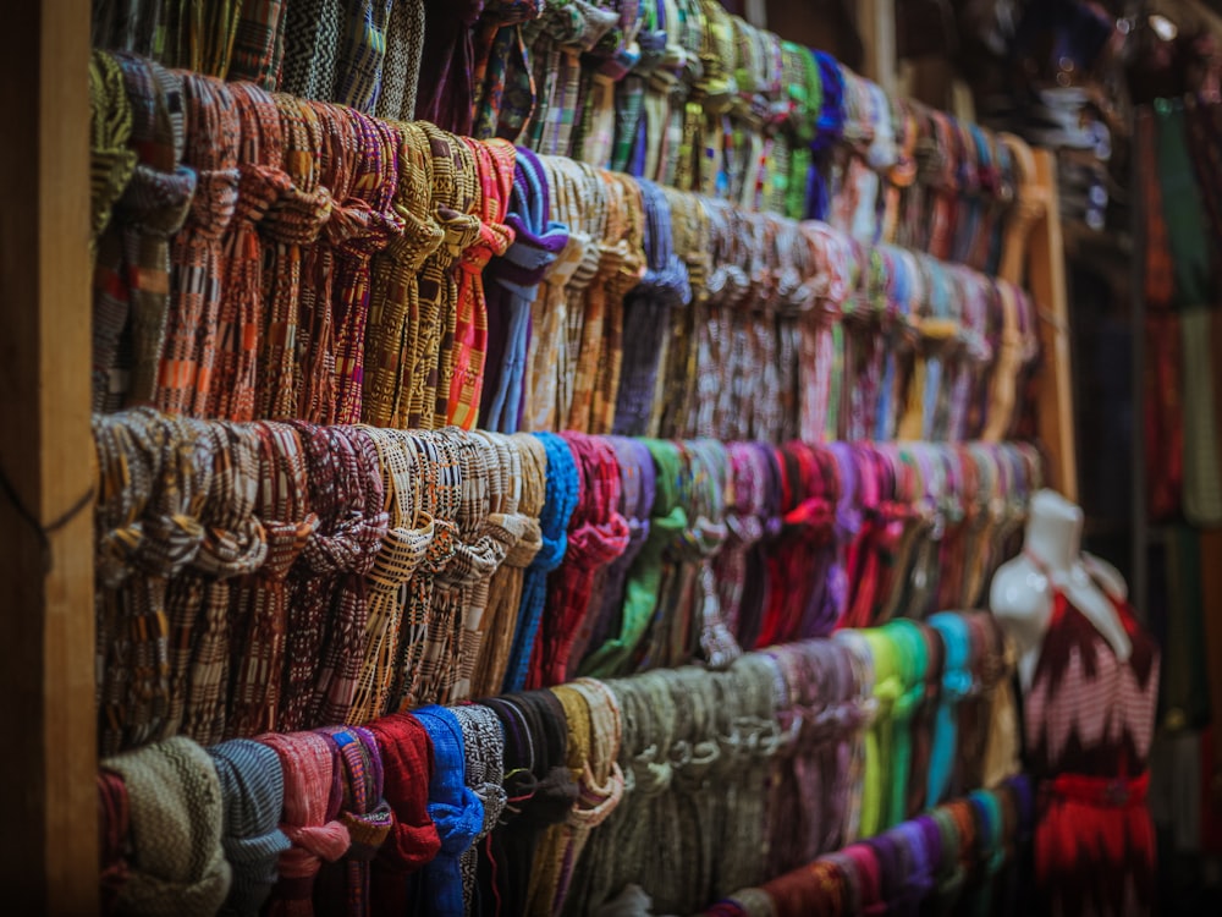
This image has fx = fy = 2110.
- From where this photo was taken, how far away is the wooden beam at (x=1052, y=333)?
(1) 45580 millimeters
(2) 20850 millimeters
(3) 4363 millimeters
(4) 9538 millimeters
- (3) 4363 millimeters
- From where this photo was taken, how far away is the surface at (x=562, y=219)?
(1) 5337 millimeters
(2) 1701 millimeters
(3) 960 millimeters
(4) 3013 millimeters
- (4) 3013 millimeters
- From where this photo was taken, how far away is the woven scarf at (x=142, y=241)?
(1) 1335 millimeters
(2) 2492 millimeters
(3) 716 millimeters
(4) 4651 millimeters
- (2) 2492 millimeters
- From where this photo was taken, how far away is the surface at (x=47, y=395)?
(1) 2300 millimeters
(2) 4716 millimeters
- (1) 2300 millimeters
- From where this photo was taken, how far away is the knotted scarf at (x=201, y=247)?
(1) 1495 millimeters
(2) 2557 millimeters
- (2) 2557 millimeters
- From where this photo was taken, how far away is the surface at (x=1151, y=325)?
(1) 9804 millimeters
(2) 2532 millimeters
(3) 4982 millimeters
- (3) 4982 millimeters
